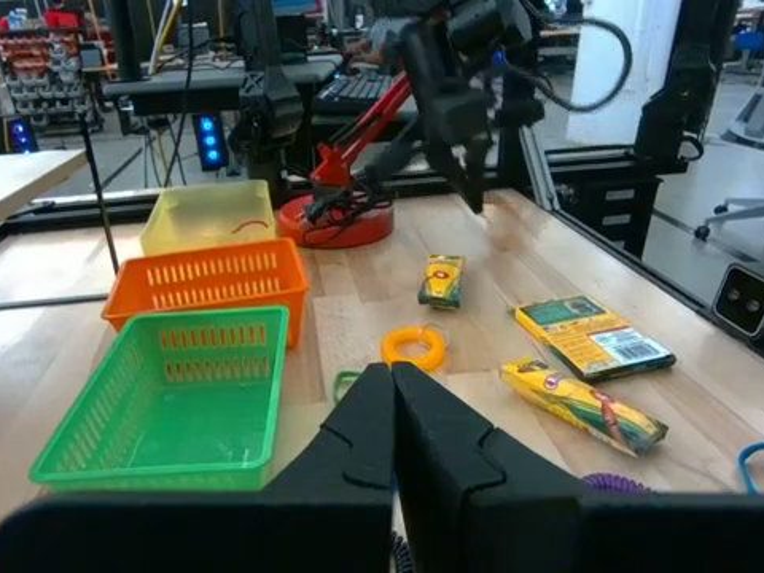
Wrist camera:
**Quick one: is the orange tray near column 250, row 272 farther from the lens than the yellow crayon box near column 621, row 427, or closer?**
Farther.

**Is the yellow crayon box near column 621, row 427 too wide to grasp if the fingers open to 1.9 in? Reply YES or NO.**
NO.

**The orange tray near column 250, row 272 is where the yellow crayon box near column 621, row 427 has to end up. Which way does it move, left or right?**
Left.

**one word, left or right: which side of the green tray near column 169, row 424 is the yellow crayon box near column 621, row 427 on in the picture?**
Right.

